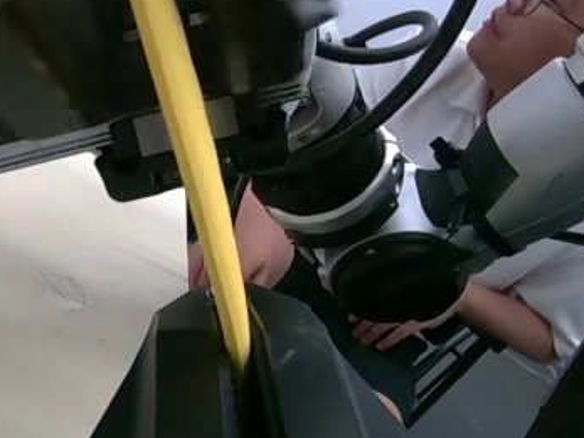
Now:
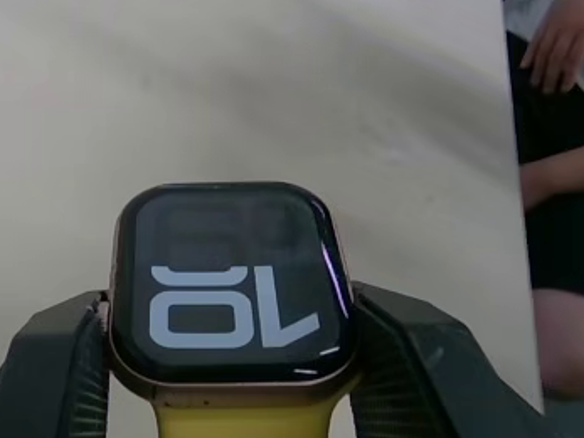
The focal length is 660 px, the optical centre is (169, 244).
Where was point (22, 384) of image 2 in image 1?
on the gripper
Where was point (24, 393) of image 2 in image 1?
on the gripper
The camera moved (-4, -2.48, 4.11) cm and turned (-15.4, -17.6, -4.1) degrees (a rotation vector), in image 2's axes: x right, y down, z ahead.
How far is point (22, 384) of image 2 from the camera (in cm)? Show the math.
Same point in image 1: it moves with the camera, so can't triangulate
Depth ≈ 7.3 cm
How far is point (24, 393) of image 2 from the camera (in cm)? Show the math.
Same point in image 1: it moves with the camera, so can't triangulate
Depth ≈ 7.2 cm
